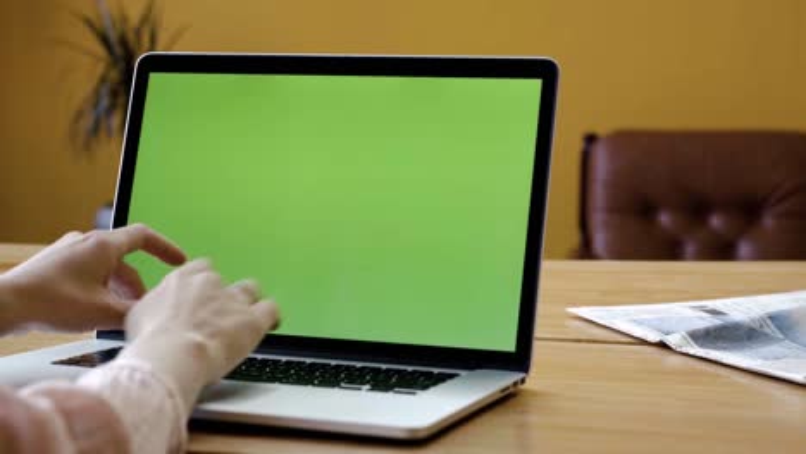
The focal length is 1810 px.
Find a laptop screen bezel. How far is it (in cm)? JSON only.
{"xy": [372, 69], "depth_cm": 140.6}
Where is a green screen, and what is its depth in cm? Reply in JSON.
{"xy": [350, 198], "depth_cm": 139.4}
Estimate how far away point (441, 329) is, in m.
1.333
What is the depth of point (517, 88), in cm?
135.1
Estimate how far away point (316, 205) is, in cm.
140.3
